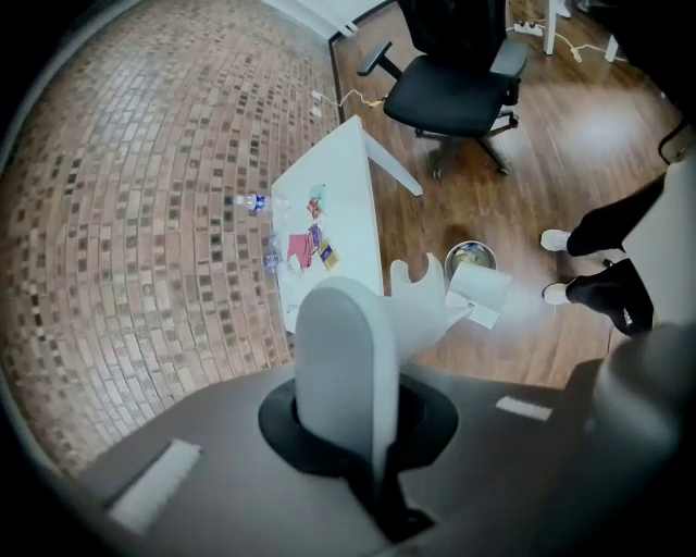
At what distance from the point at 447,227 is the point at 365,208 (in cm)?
75.2

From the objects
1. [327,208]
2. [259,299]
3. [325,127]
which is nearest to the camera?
[327,208]

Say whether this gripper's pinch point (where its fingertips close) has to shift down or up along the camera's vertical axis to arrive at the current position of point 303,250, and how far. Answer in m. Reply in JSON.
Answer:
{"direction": "up", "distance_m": 0.137}

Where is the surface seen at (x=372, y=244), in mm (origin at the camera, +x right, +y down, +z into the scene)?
(56, -78, 445)

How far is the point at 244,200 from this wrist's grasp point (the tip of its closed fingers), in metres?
0.676

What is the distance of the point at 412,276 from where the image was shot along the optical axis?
1.119 m

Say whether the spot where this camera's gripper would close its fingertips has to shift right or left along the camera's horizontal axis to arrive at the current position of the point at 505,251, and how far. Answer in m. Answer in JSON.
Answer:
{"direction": "right", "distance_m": 0.860}

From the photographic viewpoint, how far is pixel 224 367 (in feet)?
1.857

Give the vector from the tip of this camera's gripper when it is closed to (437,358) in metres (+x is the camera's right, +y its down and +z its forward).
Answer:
(0.607, 0.564, 0.921)

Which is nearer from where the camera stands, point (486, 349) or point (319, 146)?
point (319, 146)

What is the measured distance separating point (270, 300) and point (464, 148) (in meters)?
1.460

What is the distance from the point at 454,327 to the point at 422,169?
109.4 centimetres

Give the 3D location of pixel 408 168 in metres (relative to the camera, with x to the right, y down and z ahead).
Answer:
(0.404, -0.753, 1.037)

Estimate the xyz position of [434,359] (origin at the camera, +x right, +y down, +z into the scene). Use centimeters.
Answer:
(59.9, 63.2, 104.7)

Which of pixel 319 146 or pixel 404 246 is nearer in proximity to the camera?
pixel 319 146

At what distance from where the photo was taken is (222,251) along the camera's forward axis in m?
0.609

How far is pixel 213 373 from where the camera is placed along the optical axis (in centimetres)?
52.3

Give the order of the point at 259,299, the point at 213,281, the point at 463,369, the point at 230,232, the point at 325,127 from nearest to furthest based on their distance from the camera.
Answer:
the point at 213,281
the point at 230,232
the point at 259,299
the point at 463,369
the point at 325,127

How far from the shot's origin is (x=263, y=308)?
2.436 ft

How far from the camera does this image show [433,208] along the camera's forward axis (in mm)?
976

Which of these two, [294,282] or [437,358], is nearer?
[294,282]

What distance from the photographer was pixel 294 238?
2.156 ft

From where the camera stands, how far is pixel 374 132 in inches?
45.25

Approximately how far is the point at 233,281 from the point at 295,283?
285mm

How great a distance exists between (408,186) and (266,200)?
0.762 m

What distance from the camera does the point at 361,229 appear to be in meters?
0.462

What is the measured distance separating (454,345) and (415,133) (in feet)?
4.929
